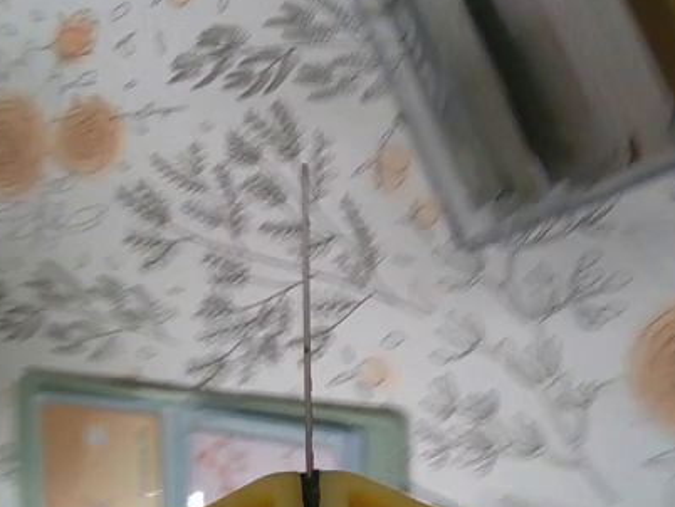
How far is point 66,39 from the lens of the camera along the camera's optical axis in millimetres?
247

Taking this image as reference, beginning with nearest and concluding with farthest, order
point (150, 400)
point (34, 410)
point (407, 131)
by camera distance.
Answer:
point (407, 131), point (150, 400), point (34, 410)

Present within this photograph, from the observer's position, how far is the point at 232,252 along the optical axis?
0.754 ft

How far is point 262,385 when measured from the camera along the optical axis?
0.229 m

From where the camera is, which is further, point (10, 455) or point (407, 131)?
point (10, 455)

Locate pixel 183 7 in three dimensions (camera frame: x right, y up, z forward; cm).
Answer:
(-5.5, 8.7, 23.0)

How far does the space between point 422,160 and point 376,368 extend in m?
0.069

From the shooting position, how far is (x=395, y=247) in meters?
0.211

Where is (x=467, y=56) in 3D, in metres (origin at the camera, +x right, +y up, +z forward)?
(0.039, 0.059, 0.200)

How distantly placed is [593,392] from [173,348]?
14.3 cm

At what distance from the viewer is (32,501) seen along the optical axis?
0.264 m

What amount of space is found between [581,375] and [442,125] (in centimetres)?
8.5

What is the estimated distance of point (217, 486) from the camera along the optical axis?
0.226m

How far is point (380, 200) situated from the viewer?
21.2 cm

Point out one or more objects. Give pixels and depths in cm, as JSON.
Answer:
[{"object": "holder", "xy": [175, 462], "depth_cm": 23.1}]

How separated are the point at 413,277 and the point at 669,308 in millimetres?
73

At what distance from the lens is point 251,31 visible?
0.223m

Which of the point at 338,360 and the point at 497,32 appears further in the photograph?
the point at 338,360
